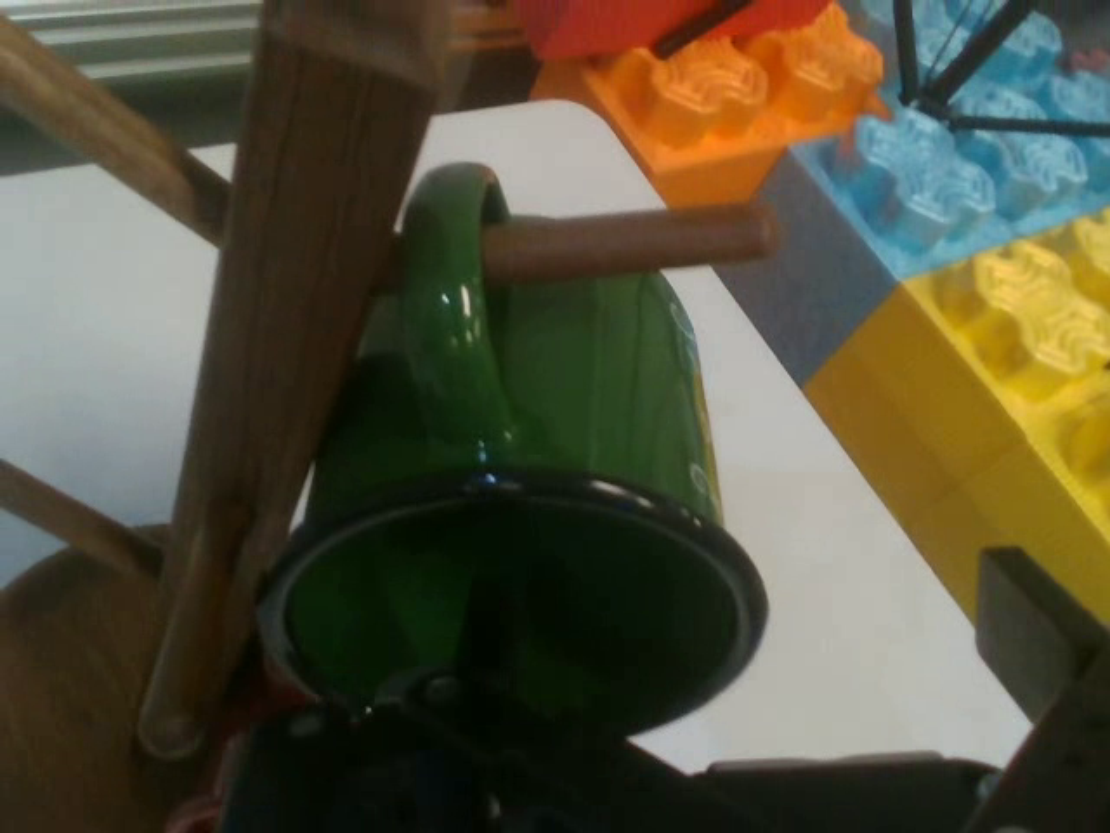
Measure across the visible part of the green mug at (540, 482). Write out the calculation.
Real span ≈ 7.6 cm
Edge pixels: (336, 407), (749, 560)
Span in pixels = √((749 - 336)² + (560 - 407)²) = 440 px
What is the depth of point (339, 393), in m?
0.18
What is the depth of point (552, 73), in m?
0.87
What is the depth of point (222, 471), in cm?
19.1
